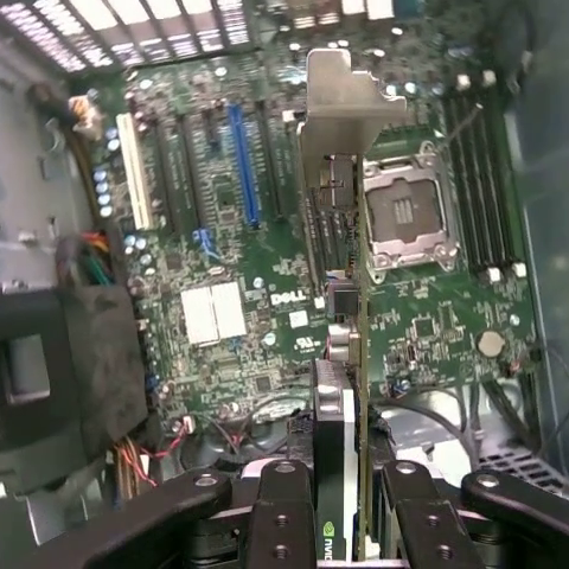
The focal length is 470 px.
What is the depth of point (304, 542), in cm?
7.6
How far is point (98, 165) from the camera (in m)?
0.36
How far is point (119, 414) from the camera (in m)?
0.29
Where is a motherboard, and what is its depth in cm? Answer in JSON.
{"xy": [231, 309], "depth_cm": 35.4}
